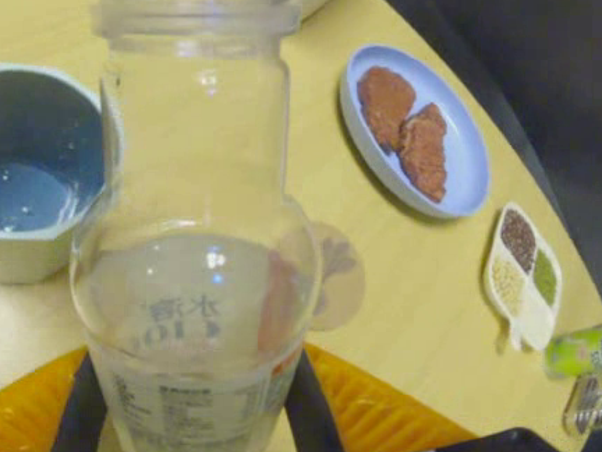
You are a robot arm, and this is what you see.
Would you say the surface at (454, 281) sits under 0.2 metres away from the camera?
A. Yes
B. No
B.
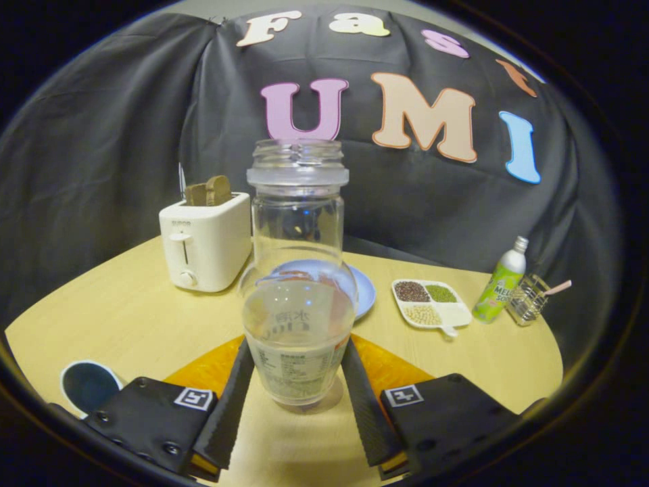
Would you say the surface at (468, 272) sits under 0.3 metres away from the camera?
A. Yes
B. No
B.
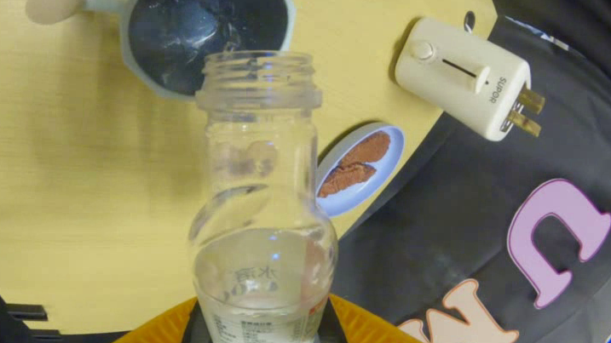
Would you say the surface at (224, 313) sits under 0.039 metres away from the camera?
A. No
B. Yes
A.
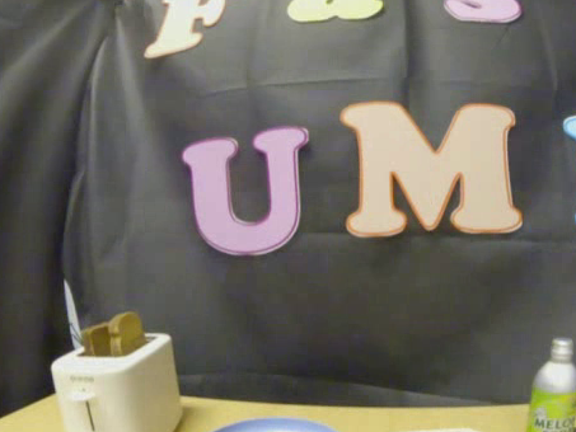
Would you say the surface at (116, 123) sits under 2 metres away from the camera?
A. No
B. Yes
B.
